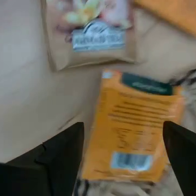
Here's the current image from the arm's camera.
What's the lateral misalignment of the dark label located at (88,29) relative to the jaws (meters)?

Estimate: 0.023 meters left.

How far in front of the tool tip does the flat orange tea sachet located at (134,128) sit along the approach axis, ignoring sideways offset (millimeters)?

The flat orange tea sachet located at (134,128) is 9 millimeters ahead.

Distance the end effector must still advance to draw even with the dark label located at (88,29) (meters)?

About 0.022 meters along the axis.

